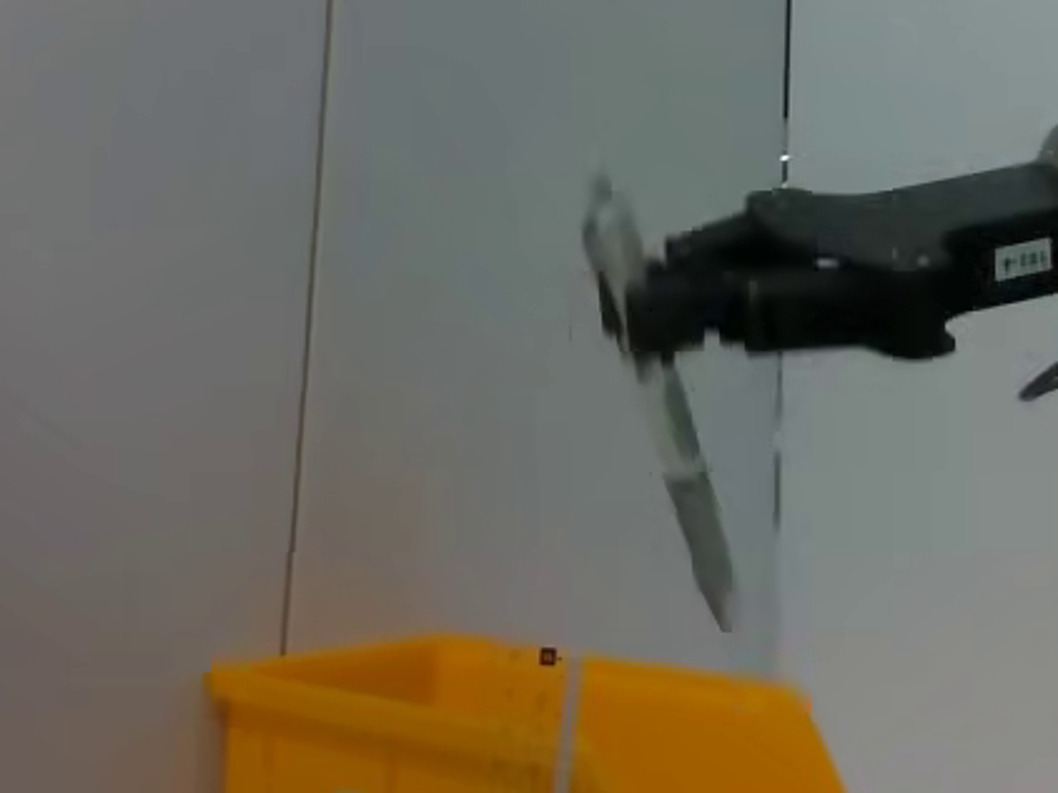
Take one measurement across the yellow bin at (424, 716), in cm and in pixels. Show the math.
Actual size ≈ 21.9 cm
Edges: (226, 715), (808, 715)
Size in pixels = 808 - 226 = 582 px
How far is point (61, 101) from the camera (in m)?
0.54
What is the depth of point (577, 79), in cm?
80.3
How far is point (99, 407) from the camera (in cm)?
55.2
